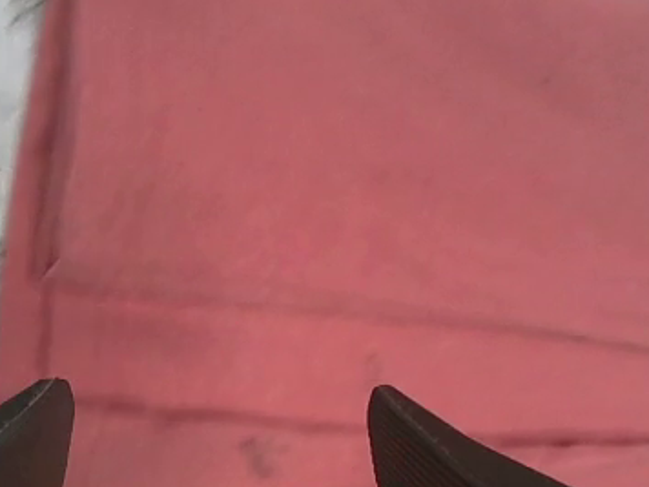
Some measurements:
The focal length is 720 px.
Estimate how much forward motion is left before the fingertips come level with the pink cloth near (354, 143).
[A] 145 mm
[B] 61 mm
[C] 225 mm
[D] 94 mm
D
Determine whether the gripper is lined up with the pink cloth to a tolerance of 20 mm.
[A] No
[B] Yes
A
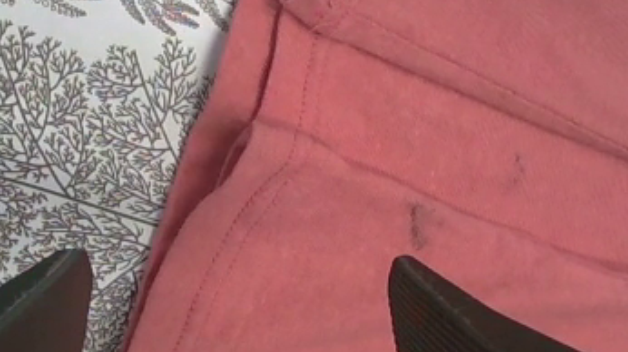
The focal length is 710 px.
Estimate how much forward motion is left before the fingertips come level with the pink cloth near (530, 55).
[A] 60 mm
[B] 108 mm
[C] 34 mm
B
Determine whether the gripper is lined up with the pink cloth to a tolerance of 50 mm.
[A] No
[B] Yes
A
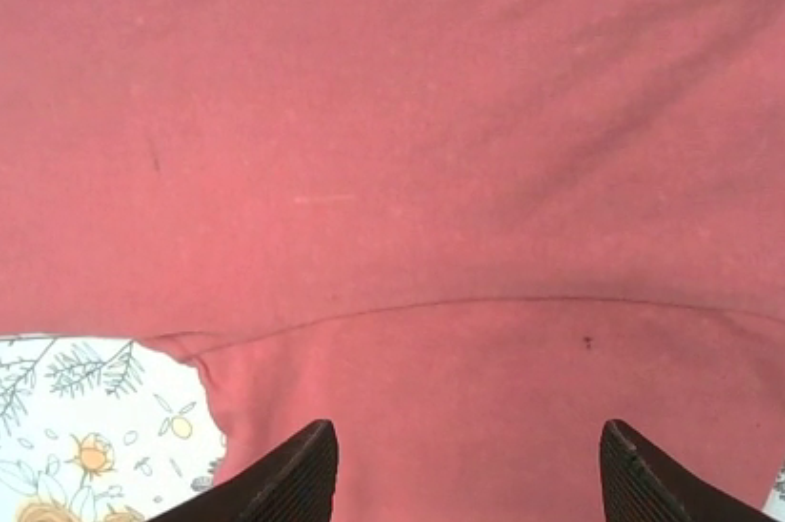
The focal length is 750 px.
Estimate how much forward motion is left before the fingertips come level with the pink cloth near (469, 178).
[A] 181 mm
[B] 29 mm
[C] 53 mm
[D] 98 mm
D
